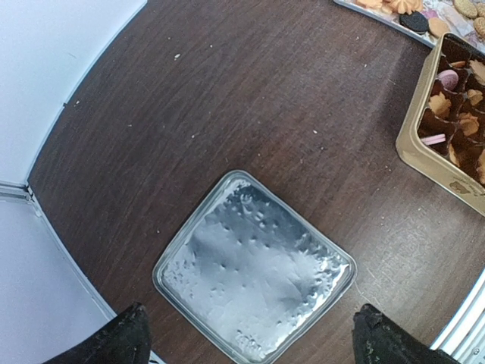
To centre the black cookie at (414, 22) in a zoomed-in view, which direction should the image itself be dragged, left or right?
Left.

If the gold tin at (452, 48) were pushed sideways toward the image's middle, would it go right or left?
Left.

